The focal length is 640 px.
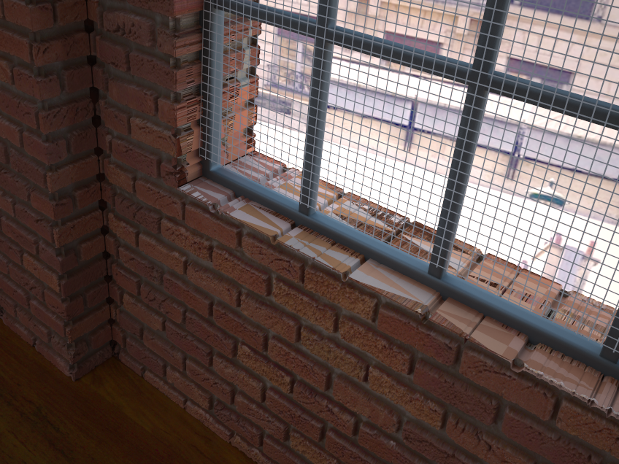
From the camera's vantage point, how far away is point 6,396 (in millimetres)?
1793

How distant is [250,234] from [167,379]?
651mm

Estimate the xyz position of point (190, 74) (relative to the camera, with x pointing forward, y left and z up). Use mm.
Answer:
(1317, 250, 330)

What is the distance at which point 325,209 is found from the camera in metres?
1.41

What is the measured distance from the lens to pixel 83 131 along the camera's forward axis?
151 cm

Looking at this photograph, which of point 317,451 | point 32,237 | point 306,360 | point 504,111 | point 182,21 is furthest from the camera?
point 504,111

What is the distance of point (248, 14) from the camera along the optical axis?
1212mm

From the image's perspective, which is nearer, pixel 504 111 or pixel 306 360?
pixel 306 360

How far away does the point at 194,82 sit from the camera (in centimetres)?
134

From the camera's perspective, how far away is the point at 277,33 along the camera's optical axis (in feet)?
16.5

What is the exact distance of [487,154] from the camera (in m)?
4.73

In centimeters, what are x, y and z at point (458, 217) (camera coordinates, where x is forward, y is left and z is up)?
(114, -26, 3)

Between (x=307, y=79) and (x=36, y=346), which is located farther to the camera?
(x=307, y=79)

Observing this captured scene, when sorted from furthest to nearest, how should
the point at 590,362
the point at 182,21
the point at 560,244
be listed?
the point at 560,244 > the point at 182,21 > the point at 590,362

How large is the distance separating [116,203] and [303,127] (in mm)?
3853

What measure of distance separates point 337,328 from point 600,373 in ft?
1.58

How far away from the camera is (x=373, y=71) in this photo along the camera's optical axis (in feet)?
15.8

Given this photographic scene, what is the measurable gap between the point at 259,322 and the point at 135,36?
67 centimetres

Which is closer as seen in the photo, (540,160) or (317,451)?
(317,451)

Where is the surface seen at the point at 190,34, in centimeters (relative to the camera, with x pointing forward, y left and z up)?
(128, 24, 40)

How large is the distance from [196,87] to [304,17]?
0.32m

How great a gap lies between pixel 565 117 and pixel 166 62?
12.1 ft

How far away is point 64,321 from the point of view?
174 centimetres
